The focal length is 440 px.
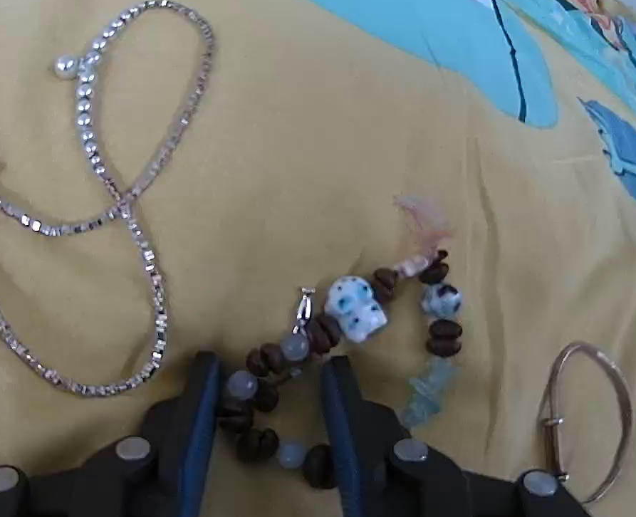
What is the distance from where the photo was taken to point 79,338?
84 millimetres

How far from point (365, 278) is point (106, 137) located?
3.17 inches

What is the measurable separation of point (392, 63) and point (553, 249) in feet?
0.34

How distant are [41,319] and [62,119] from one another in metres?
0.06

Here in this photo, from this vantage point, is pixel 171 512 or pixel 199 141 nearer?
pixel 171 512

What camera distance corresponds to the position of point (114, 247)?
9.5 cm

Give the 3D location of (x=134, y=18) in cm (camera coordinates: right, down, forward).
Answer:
(-6.3, -8.6, 12.8)

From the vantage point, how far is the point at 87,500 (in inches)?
2.18

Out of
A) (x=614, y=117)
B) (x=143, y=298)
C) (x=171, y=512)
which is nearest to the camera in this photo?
(x=171, y=512)

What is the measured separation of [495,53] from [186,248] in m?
0.24

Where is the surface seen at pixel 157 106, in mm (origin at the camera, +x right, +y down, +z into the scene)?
(-46, -45, 116)

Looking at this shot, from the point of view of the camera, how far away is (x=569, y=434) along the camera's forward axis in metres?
0.13

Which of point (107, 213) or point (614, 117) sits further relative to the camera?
point (614, 117)

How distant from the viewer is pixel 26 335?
0.259 feet

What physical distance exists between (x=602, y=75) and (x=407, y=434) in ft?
1.45

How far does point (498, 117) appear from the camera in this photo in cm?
19.2

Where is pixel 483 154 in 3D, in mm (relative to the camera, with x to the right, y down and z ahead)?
(69, -42, 168)

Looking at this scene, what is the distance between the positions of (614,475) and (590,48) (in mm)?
461

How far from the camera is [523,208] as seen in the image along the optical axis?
167 mm

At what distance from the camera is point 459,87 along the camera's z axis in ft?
0.61

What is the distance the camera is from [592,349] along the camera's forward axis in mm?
158

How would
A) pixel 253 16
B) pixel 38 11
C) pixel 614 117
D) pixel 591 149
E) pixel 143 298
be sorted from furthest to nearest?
pixel 614 117 → pixel 591 149 → pixel 253 16 → pixel 38 11 → pixel 143 298

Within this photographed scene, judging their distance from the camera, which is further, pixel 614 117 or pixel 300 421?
pixel 614 117
